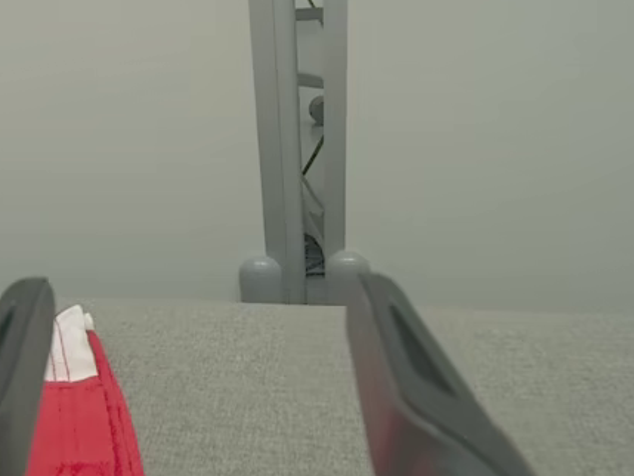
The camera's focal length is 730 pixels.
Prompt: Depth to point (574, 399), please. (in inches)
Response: 11.3 inches, roughly.

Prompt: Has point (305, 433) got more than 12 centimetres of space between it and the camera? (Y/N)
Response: Y

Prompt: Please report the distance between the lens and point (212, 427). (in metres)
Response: 0.265 metres from the camera.

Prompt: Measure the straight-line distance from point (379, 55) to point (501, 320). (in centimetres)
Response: 29.7 centimetres or so.

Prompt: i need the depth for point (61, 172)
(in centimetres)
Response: Depth: 61.8 centimetres.

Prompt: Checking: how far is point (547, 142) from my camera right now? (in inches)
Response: Close to 23.7 inches.

